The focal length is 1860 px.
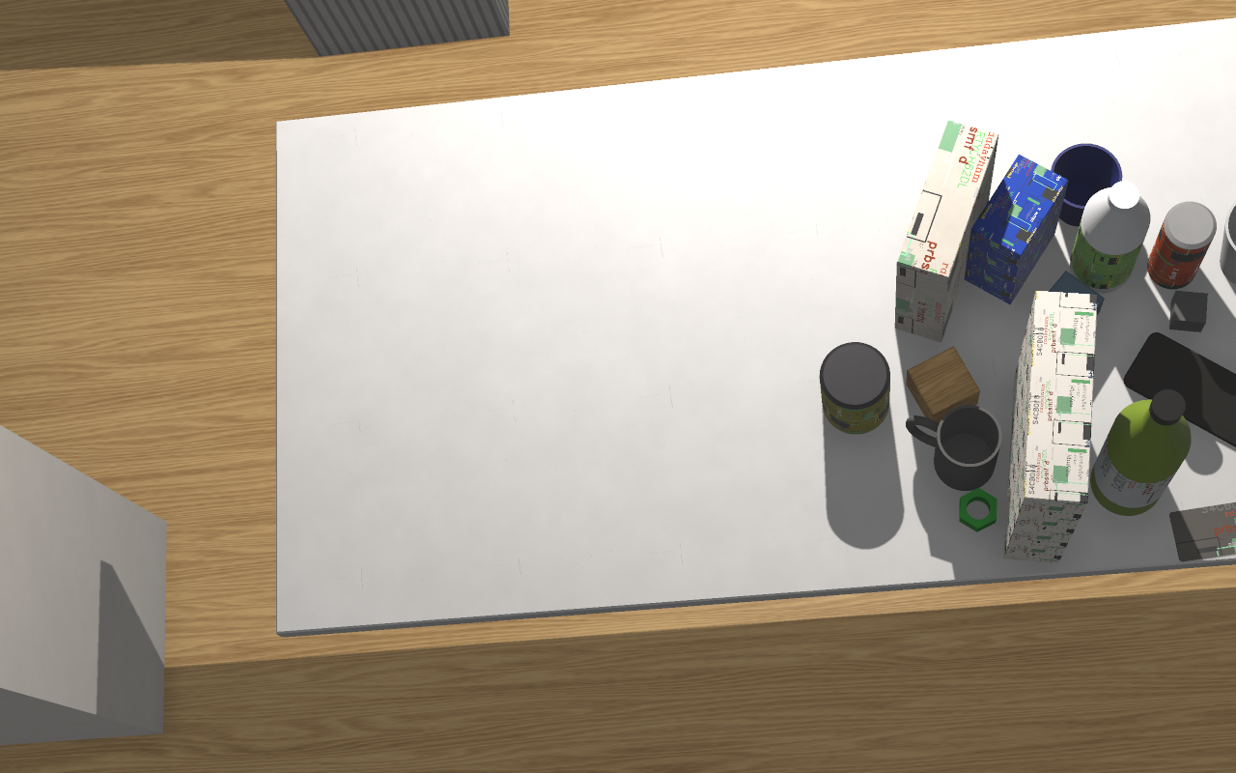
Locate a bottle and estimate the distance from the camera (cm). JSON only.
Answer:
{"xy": [1109, 238], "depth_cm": 191.1}

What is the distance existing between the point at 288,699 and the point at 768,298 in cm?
130.1

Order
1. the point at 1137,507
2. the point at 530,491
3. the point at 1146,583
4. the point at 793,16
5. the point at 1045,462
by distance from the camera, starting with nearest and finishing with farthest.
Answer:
the point at 1045,462 < the point at 1137,507 < the point at 530,491 < the point at 1146,583 < the point at 793,16

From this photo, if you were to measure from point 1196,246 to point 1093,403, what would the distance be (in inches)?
8.18

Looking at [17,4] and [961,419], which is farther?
[17,4]

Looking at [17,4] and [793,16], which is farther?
[17,4]

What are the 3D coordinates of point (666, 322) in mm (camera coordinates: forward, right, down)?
(2111, 55, -73)

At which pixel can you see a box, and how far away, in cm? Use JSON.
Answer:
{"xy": [1014, 229], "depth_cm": 192.2}

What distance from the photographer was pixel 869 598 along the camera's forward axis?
2935 mm

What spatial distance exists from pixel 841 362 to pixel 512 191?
470mm

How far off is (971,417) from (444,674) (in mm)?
1292

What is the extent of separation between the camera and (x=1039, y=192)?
75.96 inches

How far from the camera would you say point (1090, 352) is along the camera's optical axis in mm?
1739

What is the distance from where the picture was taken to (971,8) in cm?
319.6

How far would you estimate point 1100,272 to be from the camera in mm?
1994

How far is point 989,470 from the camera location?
195.5 centimetres

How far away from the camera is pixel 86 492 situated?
2798 mm

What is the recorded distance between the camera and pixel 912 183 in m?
2.12

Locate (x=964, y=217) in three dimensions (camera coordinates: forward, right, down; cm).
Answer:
(187.2, 34.8, -17.0)
